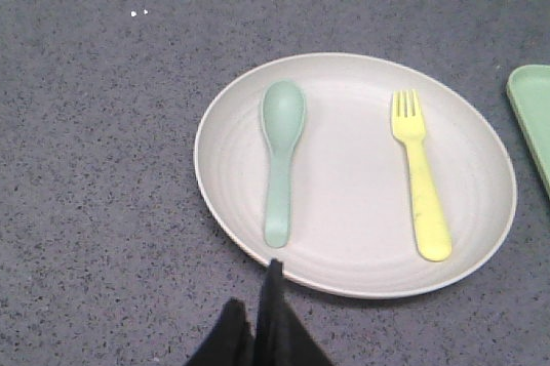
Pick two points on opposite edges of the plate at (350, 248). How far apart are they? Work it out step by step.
True span ≈ 22.3 cm
Opposite edges: (195, 144), (514, 208)
Span in the image = sqrt((514 - 195)^2 + (208 - 144)^2) = 325 px
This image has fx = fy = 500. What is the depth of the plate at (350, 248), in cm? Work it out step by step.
Depth = focal length * true span / span in the image = 500 * 22.3 / 325 = 34.3 cm
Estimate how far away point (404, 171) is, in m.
0.392
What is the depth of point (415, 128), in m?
0.406
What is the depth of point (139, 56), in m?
0.458
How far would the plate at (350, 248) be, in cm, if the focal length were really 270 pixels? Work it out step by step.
Depth = focal length * true span / span in the image = 270 * 22.3 / 325 = 18.5 cm
